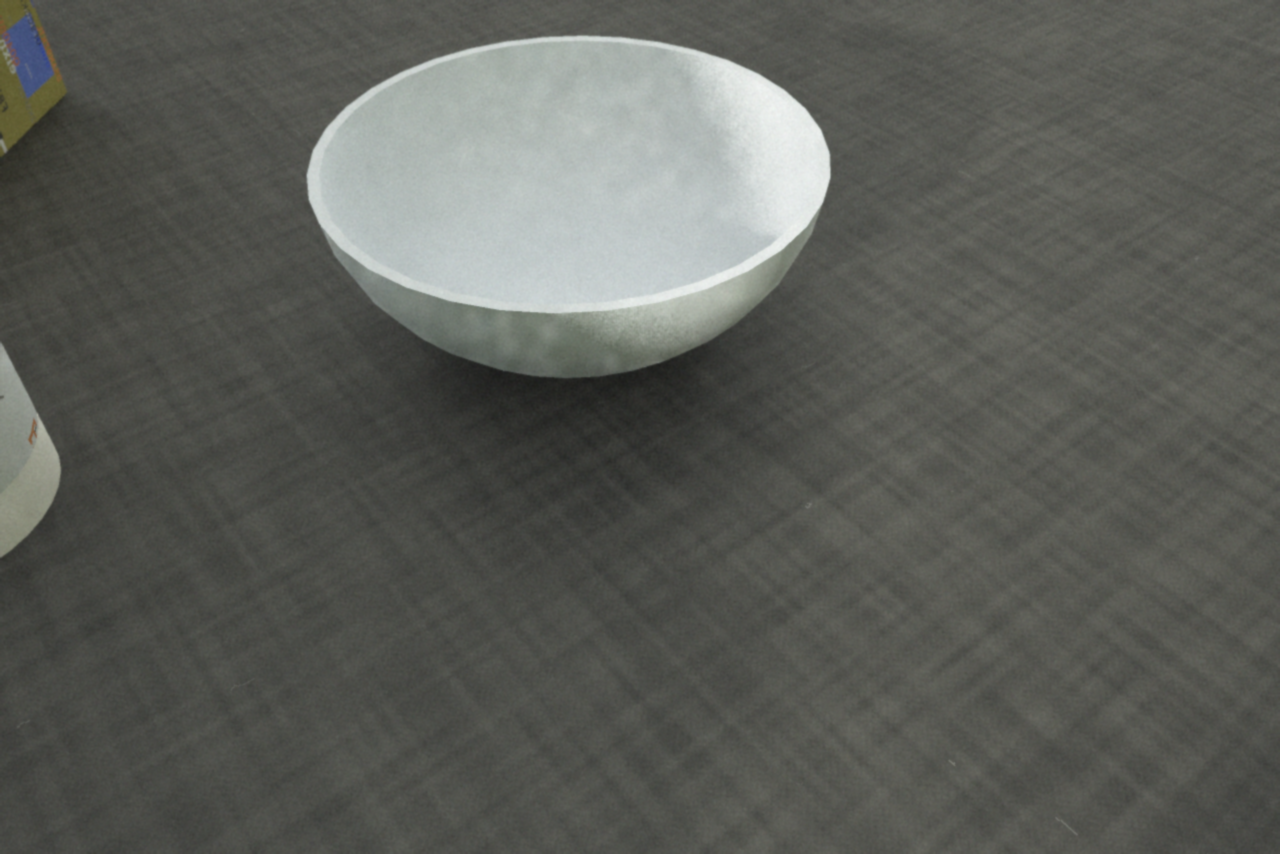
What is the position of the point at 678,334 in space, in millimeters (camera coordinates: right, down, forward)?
(9, -22, 265)

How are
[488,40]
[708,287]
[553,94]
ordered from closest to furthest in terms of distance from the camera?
1. [708,287]
2. [553,94]
3. [488,40]

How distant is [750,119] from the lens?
12.99 inches

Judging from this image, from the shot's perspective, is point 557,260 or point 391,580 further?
point 557,260

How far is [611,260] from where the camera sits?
33.6 cm

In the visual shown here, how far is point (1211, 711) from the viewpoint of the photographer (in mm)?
230

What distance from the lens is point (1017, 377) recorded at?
0.996 feet

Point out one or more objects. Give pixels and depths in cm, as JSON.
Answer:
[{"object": "bowl", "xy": [570, 200], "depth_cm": 35.3}]

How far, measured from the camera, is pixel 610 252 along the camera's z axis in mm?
338

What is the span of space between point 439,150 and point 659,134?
0.221 feet

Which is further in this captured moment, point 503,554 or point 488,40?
point 488,40

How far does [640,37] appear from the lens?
0.450 meters

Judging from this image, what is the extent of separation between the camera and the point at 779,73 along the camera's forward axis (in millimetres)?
428

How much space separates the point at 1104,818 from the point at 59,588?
0.225 meters

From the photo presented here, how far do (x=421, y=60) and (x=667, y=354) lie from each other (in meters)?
0.223

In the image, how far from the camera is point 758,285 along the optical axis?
0.268 m

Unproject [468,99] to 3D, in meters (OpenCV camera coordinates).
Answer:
(-0.052, -0.099, 0.342)

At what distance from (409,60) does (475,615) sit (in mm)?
268
